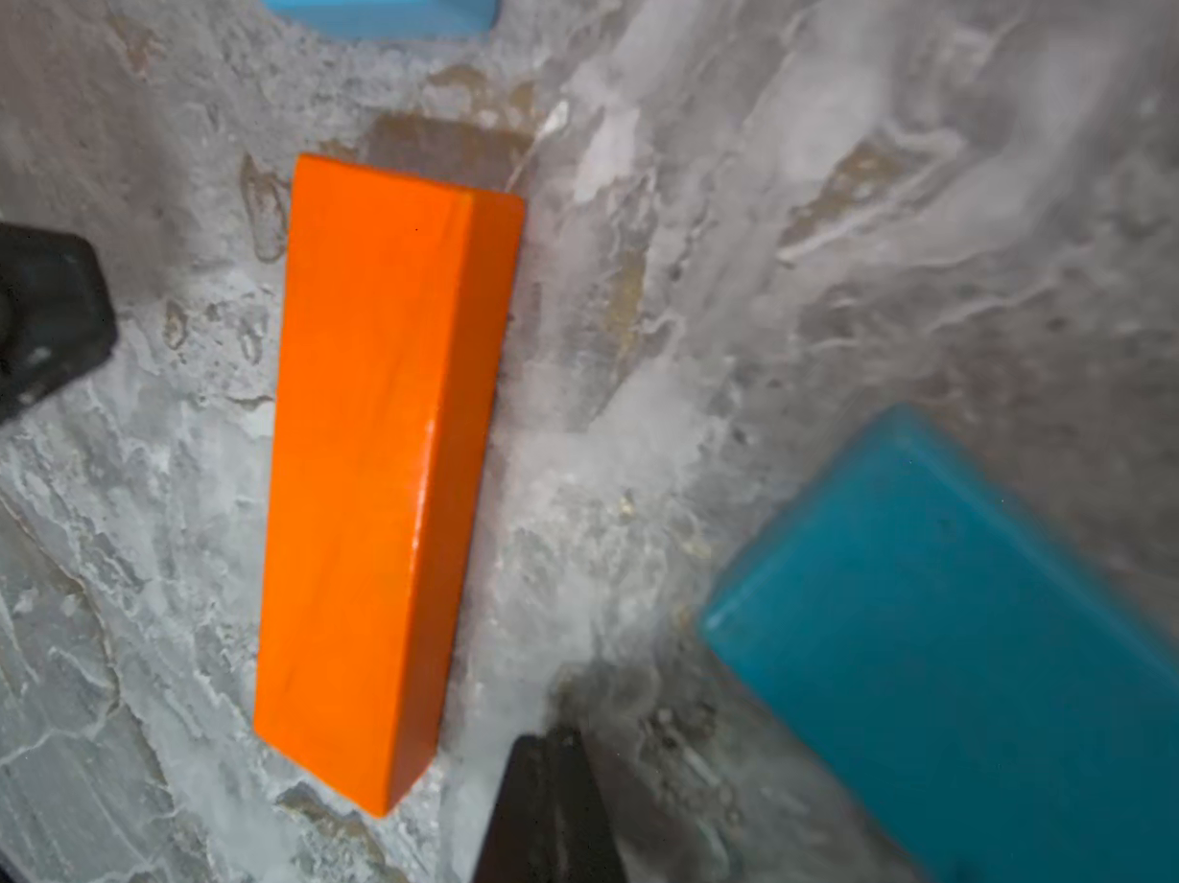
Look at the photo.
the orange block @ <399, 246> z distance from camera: 7.9 cm
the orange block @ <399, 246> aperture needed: 3.0 cm
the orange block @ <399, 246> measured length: 8.6 cm
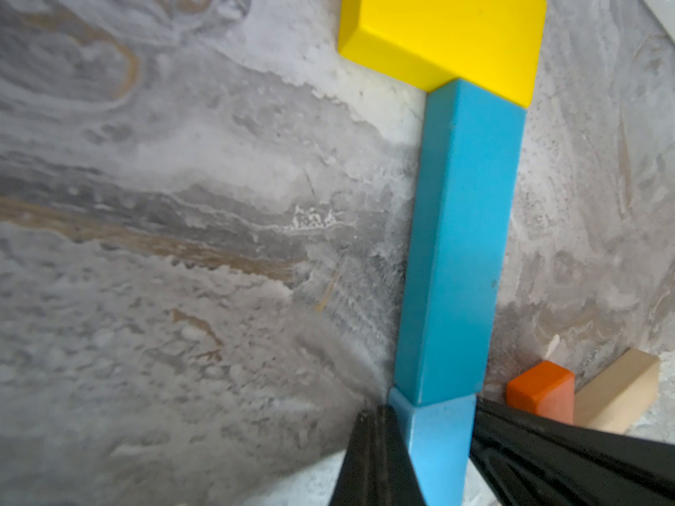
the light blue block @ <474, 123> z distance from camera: 7.9 cm
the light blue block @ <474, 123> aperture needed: 3.0 cm
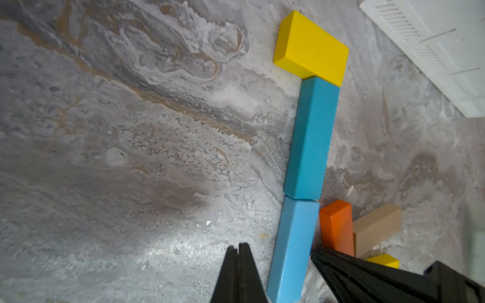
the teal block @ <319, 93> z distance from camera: 13.0 cm
